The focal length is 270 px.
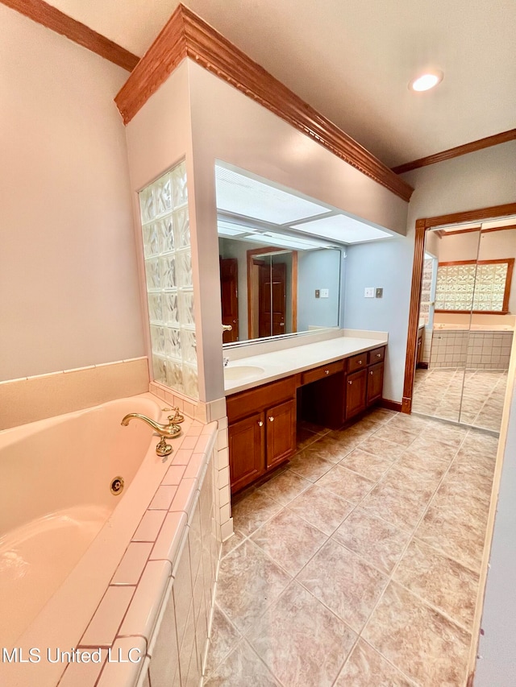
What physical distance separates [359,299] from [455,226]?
1060 millimetres

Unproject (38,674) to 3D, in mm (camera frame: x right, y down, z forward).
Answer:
(-359, 542, 439)

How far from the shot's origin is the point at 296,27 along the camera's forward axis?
4.21 feet

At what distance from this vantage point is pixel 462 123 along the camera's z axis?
197 cm

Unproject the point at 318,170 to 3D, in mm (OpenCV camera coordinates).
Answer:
(371, -1058, 1638)

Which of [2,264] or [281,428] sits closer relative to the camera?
[2,264]

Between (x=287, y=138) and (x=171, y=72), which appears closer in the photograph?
(x=171, y=72)

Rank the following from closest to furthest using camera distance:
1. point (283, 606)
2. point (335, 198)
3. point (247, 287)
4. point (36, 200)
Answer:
1. point (283, 606)
2. point (36, 200)
3. point (335, 198)
4. point (247, 287)

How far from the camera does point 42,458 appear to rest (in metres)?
1.30

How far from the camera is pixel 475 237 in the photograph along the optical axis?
96.2 inches

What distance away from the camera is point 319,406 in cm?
261

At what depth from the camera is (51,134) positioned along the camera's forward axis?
4.32 feet

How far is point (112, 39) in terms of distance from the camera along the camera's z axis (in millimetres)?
1374

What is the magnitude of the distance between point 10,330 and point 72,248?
19.8 inches

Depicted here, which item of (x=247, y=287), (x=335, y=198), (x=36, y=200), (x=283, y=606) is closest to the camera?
(x=283, y=606)

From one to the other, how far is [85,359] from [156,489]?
99 cm

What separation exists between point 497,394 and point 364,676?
8.68 ft

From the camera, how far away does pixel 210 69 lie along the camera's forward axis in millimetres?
1099

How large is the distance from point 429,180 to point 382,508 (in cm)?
284

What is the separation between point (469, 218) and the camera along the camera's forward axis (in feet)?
7.77

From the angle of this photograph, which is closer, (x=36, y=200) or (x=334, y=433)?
(x=36, y=200)

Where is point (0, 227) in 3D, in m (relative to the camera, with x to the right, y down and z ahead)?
(-1.17, -0.53, 1.22)

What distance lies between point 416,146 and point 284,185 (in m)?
1.68
